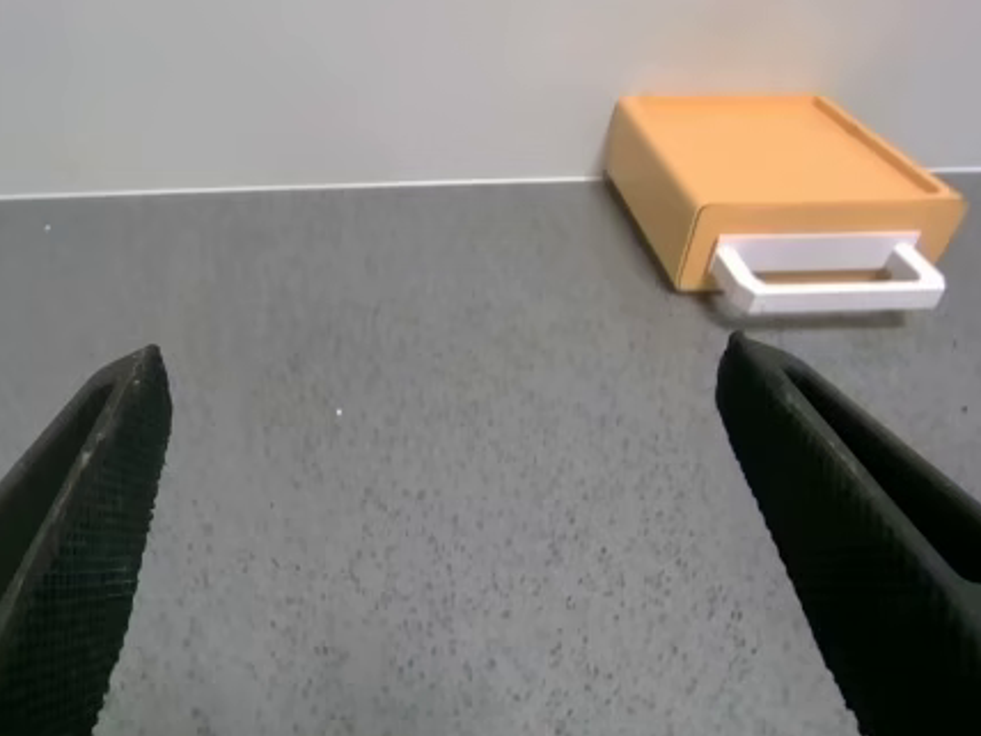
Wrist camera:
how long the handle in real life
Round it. 15 centimeters
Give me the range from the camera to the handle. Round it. 54 centimeters
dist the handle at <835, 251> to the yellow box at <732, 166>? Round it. 10 centimeters
